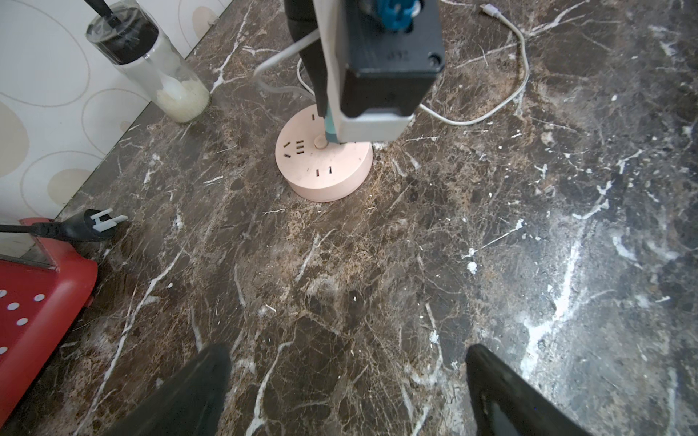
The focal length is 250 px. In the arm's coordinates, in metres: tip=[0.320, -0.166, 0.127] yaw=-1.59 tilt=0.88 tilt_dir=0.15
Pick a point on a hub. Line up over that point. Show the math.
Hub: pixel (324, 165)
Going straight down, the gripper lands at: (375, 339)
Error right in the picture ~ -0.039 m
Error up in the picture ~ 0.146 m
Picture right, in the arm's axes = (cos(yaw), sin(yaw)) = (cos(-1.59), sin(-1.59)) = (-0.019, -1.000)
Picture up, in the arm's axes = (-sin(yaw), cos(yaw)) = (1.000, -0.019)
Move = error right * picture right + error up * picture up = -0.039 * (-0.019, -1.000) + 0.146 * (1.000, -0.019) = (0.147, 0.036) m
Goal = tip + move = (0.320, -0.166) + (0.147, 0.036) = (0.467, -0.130) m
Distance to move = sqrt(0.147**2 + 0.036**2) = 0.151 m
Lined up before moving (within 0.02 m)? 0.151 >= 0.02, so no
